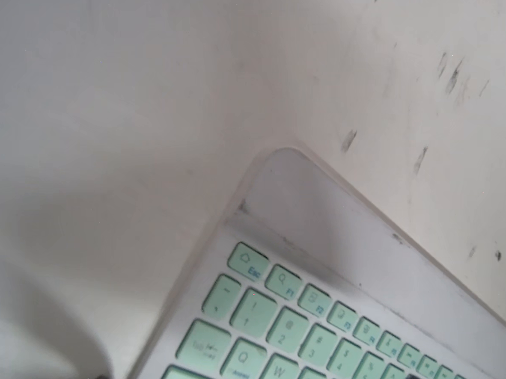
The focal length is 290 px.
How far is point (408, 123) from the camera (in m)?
0.119
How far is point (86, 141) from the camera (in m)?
0.079
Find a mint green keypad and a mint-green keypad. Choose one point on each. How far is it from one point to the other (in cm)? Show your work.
Mint green keypad: pixel (290, 326), depth ~ 11.6 cm
Mint-green keypad: pixel (248, 262), depth ~ 10.4 cm
Difference across the image ~ 3.1 cm
Depth difference = 11.6 - 10.4 = 1.2 cm
Distance = sqrt(difference across the image**2 + depth difference**2) = sqrt(3.1**2 + 1.2**2) = 3.3 cm
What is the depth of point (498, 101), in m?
0.136
